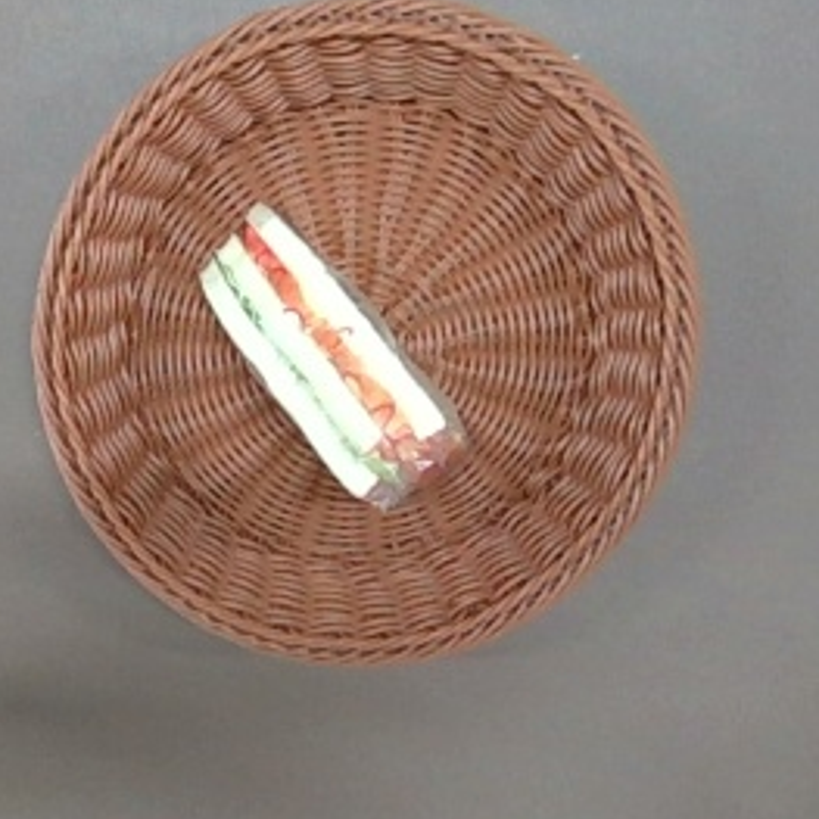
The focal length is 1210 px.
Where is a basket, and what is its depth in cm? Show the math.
Position in the image: (138, 449)
Edge pixels: (32, 347), (694, 312)
Apparent size = sqrt((694 - 32)^2 + (347 - 312)^2) = 663 px
Real size: about 29.1 cm
Distance from the camera = focal length * real size / apparent size = 1210 * 29.1 / 663 = 53.1 cm
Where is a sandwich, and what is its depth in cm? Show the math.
Position in the image: (322, 356)
Edge pixels: (271, 397), (371, 318)
Apparent size = sqrt((371 - 271)^2 + (397 - 318)^2) = 127 px
Real size: about 5.2 cm
Distance from the camera = focal length * real size / apparent size = 1210 * 5.2 / 127 = 49.5 cm
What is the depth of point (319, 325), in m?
0.504
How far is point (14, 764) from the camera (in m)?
0.660
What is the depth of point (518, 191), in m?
0.550
